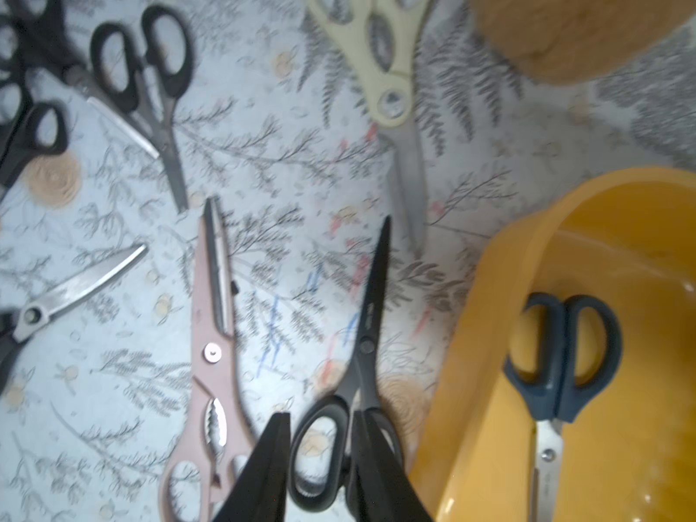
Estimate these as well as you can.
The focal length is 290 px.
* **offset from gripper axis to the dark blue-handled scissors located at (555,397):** Right: 13.4 cm and down: 5.2 cm
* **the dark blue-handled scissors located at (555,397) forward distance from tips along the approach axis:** 5.6 cm
